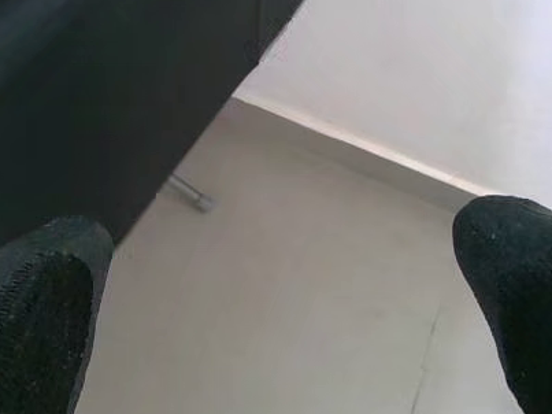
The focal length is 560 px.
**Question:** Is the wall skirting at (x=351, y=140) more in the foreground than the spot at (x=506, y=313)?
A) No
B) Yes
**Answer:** A)

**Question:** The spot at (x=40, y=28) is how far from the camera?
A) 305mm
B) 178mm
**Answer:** B)

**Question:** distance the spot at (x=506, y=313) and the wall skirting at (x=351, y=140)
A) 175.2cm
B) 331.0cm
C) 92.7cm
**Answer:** C)

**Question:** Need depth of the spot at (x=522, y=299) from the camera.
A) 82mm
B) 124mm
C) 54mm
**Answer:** A)

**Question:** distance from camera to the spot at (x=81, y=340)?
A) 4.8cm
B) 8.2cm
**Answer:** B)

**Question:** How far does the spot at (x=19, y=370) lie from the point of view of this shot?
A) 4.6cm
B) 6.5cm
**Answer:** B)

